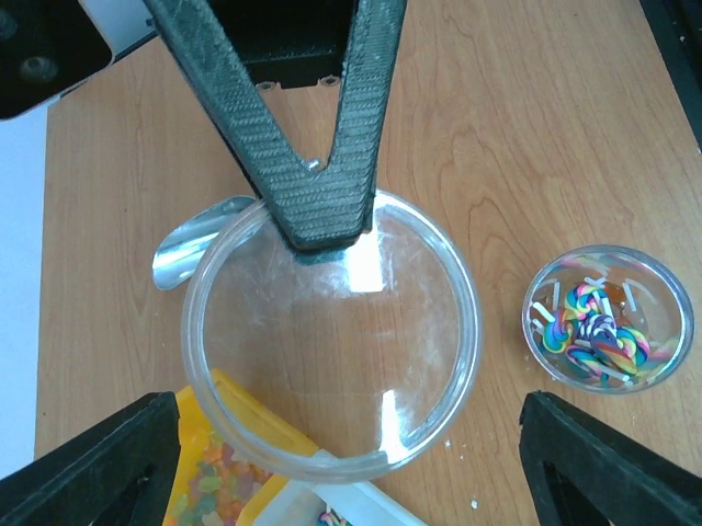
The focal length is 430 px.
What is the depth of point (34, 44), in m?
0.12
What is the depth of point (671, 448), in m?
0.25
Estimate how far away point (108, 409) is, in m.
0.47
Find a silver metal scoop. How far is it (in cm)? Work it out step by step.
Pixel: (177, 258)
Endpoints: (155, 284), (227, 198)
Span in pixels = sqrt((227 - 155)^2 + (284 - 198)^2) = 112 px
Real span ≈ 9.9 cm
Depth = focal length * real span / span in pixels = 430 * 9.9 / 112 = 38.0 cm
